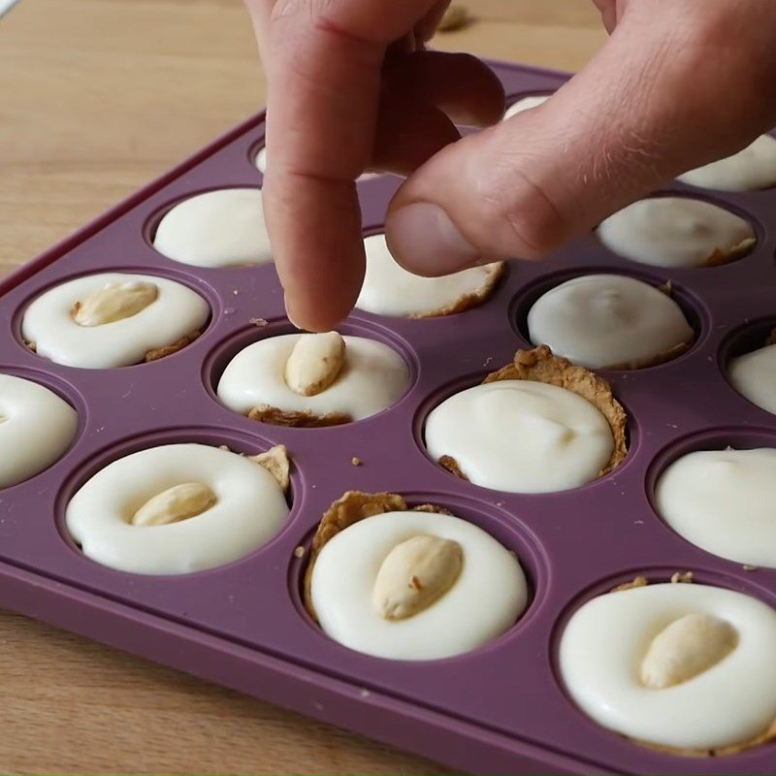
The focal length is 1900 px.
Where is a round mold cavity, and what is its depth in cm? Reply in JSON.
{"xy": [478, 518], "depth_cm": 38.7}
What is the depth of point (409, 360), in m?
0.436
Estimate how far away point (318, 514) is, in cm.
38.3
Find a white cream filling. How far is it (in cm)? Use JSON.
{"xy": [183, 538], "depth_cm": 37.4}
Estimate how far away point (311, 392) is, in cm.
41.9
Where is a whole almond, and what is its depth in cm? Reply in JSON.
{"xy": [687, 650], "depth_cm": 34.4}
